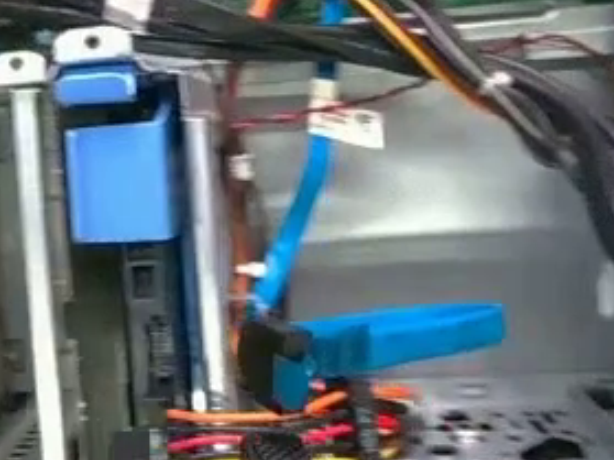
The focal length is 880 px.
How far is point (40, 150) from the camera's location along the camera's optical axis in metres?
0.194

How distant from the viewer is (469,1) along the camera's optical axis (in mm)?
325

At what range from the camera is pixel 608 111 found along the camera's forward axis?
341 millimetres

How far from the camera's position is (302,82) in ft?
1.064

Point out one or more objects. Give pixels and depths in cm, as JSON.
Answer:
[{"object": "disk", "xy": [115, 177], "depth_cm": 19.1}]

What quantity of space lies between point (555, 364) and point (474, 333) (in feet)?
0.493

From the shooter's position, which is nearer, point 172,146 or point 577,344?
point 172,146

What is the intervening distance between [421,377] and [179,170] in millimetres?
191

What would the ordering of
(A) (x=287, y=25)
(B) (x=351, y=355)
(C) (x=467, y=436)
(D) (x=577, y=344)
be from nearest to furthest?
(B) (x=351, y=355)
(A) (x=287, y=25)
(C) (x=467, y=436)
(D) (x=577, y=344)

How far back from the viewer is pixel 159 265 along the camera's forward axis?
0.198 meters

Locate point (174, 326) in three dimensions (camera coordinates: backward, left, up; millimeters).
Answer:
(-204, 31, -22)

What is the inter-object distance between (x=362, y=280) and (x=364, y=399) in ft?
0.478

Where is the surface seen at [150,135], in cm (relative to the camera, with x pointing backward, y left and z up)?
(-19.0, 3.4, 2.1)

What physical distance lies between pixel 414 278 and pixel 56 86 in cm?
20.4

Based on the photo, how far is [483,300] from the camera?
358 mm

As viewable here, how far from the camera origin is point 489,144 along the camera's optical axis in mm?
351

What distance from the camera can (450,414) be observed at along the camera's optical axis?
35.1 centimetres

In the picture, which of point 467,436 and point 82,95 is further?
point 467,436
